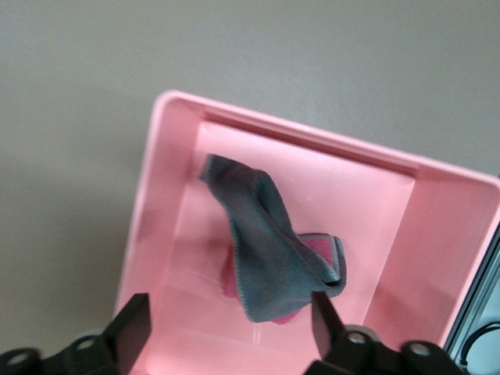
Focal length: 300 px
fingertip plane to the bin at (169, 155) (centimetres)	8.4
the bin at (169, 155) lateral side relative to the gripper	left
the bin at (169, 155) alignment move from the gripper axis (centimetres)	5.4 left / 7.6 up
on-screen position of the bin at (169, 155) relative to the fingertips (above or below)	above
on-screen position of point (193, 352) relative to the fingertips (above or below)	below
